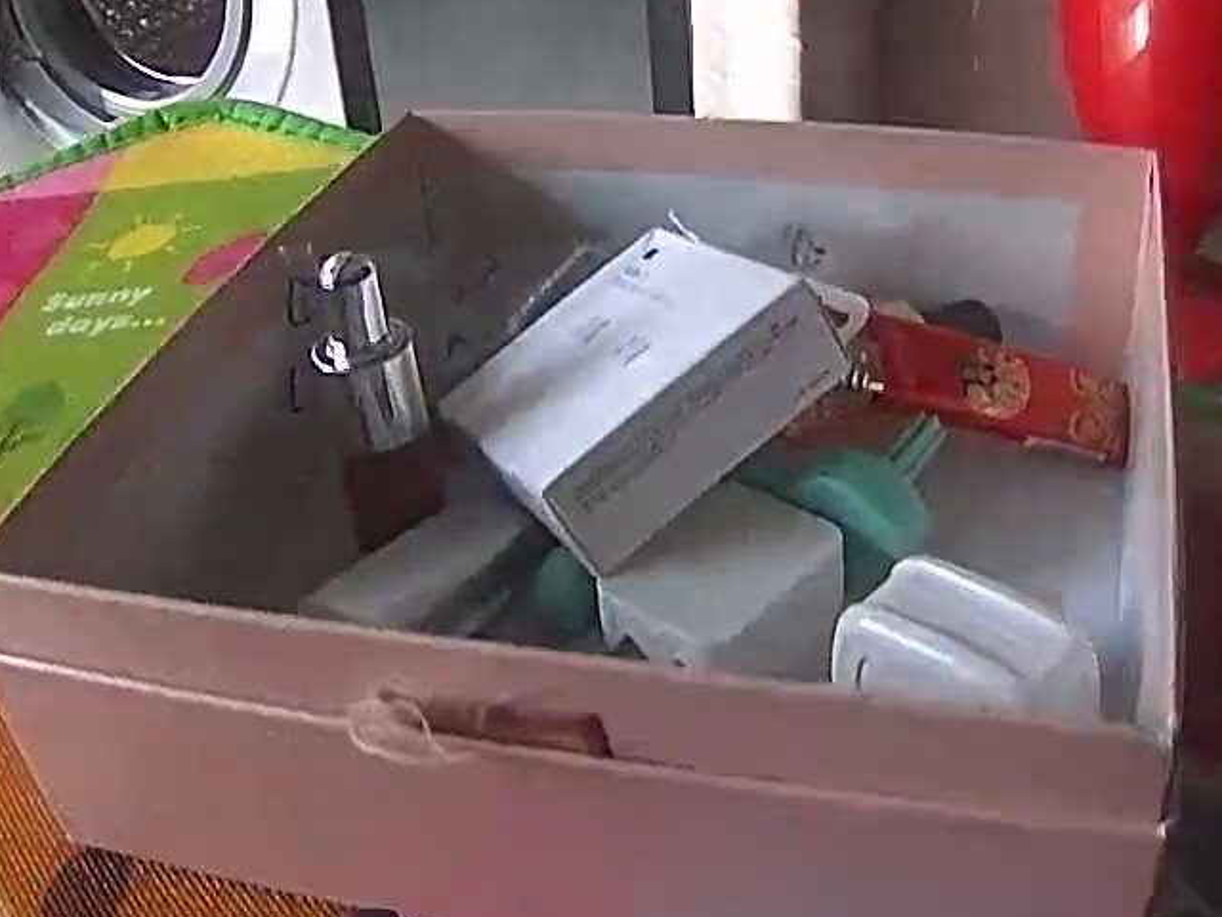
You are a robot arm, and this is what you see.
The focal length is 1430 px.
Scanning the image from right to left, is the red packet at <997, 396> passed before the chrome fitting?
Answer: yes
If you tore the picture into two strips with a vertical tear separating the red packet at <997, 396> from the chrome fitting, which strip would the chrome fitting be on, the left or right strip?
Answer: left
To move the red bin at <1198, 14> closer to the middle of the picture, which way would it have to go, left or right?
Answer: left
